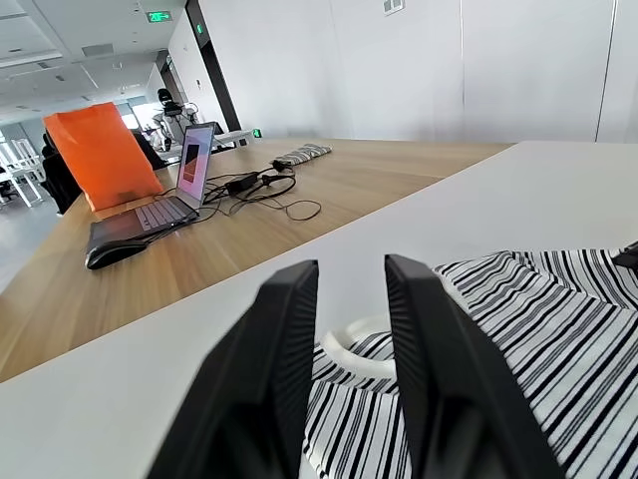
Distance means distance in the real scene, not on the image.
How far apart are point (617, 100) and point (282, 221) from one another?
92.6 centimetres

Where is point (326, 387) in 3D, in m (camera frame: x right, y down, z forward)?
(-0.003, 0.111, 0.255)

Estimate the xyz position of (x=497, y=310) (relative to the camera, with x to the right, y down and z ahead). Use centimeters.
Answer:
(16.0, 5.2, 29.0)

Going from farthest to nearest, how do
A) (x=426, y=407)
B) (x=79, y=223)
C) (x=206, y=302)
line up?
(x=79, y=223), (x=206, y=302), (x=426, y=407)

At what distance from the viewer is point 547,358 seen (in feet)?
0.798

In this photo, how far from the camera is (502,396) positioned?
53mm

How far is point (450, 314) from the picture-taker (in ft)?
0.217

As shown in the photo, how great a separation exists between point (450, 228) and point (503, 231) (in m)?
0.070

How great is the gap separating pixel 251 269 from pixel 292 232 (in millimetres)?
147

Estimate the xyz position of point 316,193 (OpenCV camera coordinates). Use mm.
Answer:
(-36, -168, 797)

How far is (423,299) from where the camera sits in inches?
2.71

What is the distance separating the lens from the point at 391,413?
22.7 centimetres

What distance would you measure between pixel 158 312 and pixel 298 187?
57.1 centimetres

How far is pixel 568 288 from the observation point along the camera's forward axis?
0.976 ft

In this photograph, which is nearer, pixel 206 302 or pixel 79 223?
pixel 206 302

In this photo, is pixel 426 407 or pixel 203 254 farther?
pixel 203 254

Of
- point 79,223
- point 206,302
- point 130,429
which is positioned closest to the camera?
point 130,429

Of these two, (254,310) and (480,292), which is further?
(480,292)

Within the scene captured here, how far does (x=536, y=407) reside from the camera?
214mm

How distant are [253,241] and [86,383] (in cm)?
32.2

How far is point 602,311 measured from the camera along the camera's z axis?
0.879 feet

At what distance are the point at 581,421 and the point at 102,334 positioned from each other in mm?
535

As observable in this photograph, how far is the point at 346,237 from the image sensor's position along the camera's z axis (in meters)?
0.492
